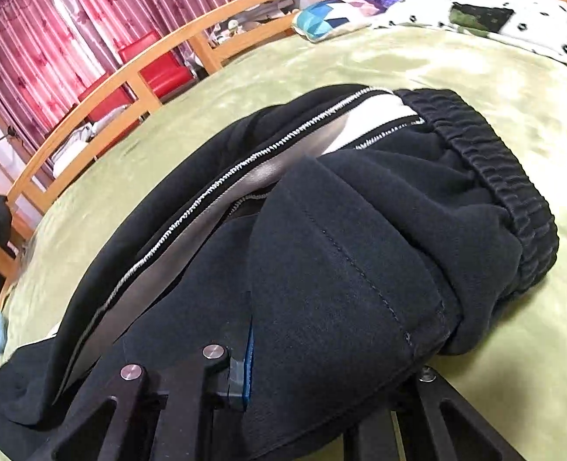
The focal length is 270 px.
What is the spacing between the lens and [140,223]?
159 mm

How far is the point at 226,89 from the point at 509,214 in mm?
740

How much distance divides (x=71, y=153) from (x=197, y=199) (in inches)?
79.77

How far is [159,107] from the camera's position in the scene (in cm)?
86.7

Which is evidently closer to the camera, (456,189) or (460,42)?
(456,189)

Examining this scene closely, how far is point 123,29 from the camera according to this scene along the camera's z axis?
1.425 m

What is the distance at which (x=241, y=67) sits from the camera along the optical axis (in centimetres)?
77.2

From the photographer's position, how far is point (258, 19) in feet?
5.013

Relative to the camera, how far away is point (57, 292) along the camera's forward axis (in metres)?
0.387

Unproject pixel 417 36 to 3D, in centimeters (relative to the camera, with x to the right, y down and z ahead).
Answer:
(33.6, -48.1, 47.7)

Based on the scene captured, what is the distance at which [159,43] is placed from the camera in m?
0.722

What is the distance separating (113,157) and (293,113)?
33.18 inches

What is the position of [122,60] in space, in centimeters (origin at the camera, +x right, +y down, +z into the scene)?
(-126.3, -134.2, 152.5)

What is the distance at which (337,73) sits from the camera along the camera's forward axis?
0.435m

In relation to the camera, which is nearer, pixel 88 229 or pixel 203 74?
pixel 88 229

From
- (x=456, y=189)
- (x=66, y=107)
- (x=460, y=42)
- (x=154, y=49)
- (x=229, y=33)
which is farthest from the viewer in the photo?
(x=66, y=107)

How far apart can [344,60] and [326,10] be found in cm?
43.9
